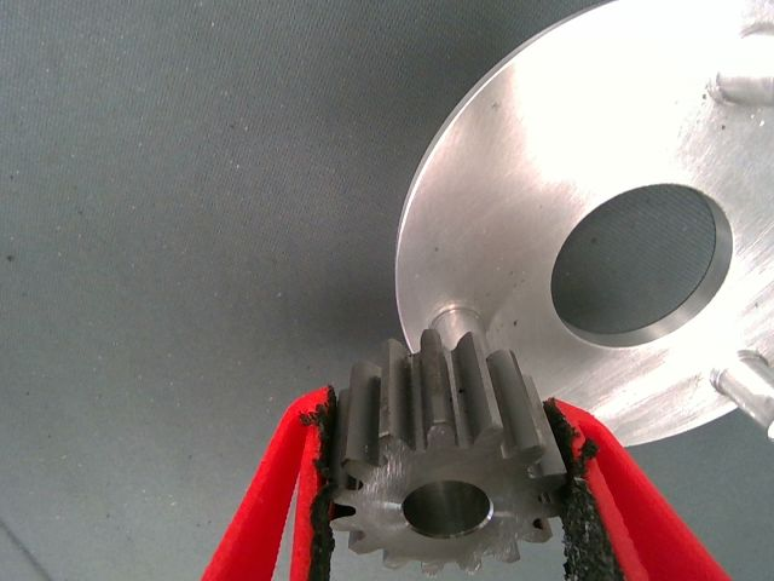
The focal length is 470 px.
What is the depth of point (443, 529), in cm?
8.5
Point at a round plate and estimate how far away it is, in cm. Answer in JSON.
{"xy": [611, 105], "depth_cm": 10.8}
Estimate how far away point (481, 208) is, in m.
0.12
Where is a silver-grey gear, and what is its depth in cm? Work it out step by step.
Pixel: (448, 466)
Endpoints: (333, 443), (563, 465)
Size in pixels = sqrt((563 - 333)**2 + (465 - 443)**2) = 231 px
Physical size ~ 3.9 cm
Distance = focal length * physical size / size in pixels = 470 * 3.9 / 231 = 7.9 cm
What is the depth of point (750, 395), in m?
0.14
